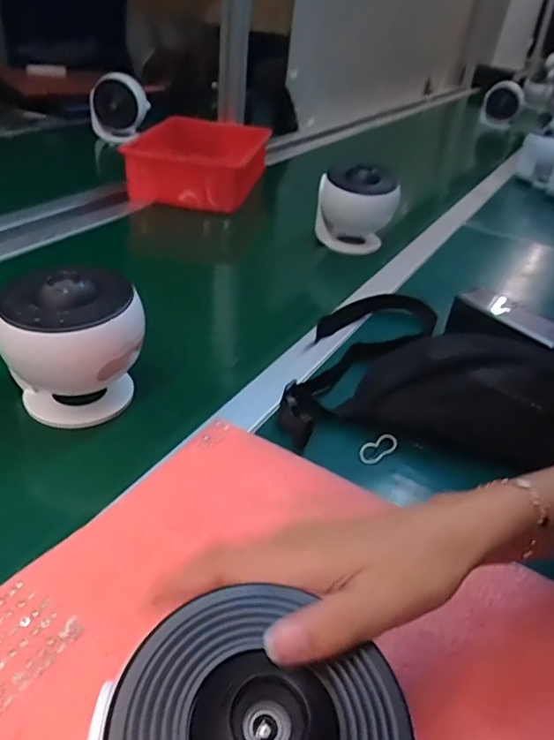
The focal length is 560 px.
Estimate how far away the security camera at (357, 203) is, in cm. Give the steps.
Edges: (360, 162), (360, 255)
Actual size ≈ 14.1 cm
Size in pixels = 255 − 162 = 93 px
Distance = focal length × actual size / size in pixels = 560 × 14.1 / 93 = 84.9 cm
